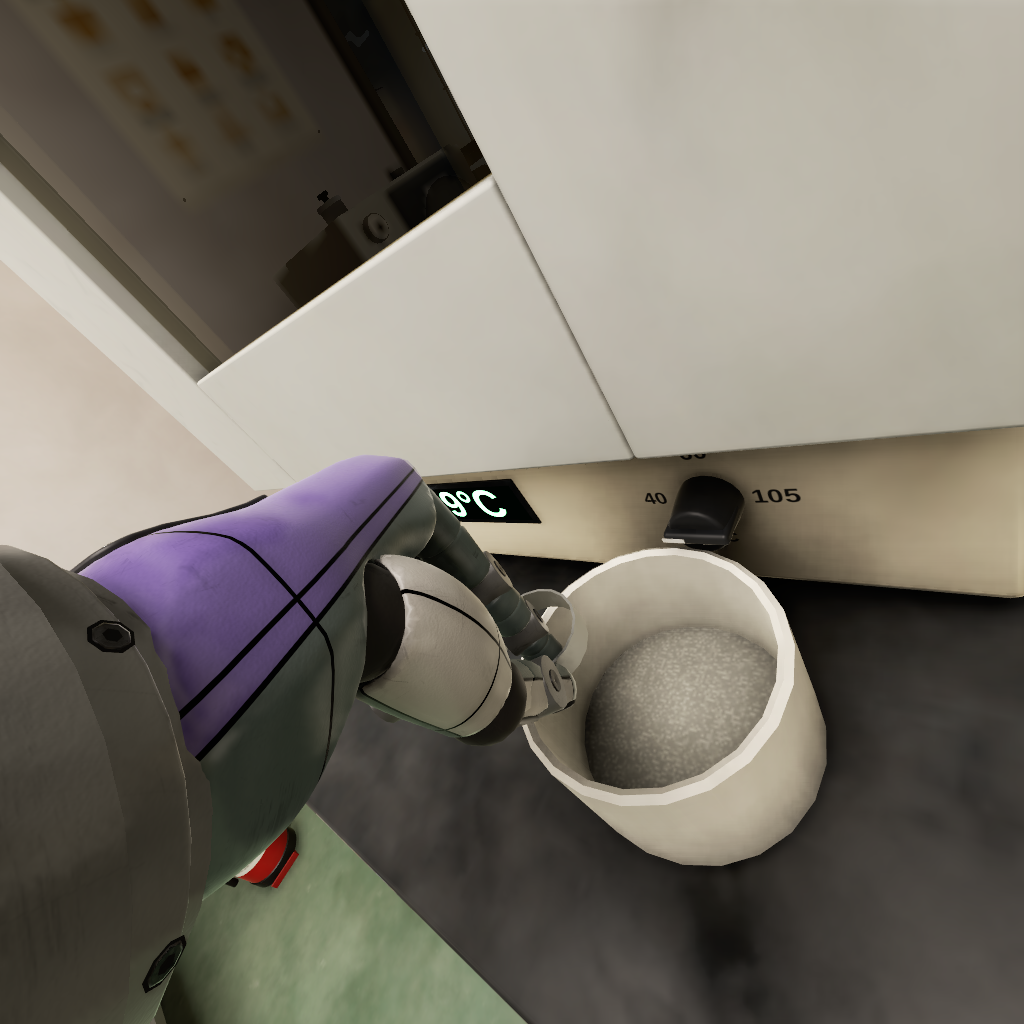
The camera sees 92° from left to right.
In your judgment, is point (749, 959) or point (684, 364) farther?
point (749, 959)

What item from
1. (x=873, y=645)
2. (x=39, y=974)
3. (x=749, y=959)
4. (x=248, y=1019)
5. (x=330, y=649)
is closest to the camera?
(x=39, y=974)

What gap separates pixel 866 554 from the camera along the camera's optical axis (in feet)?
0.651

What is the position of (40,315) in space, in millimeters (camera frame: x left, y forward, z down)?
(1200, 1245, -500)

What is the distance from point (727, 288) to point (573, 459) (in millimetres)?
84

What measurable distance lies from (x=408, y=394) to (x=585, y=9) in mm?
138

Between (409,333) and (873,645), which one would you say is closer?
(409,333)

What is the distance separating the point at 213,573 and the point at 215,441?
1.252 ft

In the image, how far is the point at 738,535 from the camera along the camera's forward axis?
227 mm

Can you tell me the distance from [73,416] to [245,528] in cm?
167.1

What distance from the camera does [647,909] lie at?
0.183 m

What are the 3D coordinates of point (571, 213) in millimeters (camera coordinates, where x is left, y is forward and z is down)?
(-14, 118, -72)

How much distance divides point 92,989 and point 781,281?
142 mm

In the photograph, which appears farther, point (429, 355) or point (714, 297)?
point (429, 355)

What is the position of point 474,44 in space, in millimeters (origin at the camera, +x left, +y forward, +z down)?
(8, 102, -97)

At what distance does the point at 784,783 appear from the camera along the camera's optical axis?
16.2 centimetres

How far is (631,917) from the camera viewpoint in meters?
0.184

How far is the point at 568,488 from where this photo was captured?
0.869 ft

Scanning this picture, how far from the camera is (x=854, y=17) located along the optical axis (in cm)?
7.5

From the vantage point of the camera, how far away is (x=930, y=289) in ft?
0.311

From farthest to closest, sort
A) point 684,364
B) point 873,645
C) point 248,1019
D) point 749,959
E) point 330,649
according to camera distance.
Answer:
point 248,1019, point 873,645, point 749,959, point 684,364, point 330,649

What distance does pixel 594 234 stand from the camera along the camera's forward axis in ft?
0.390

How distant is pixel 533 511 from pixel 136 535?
238mm
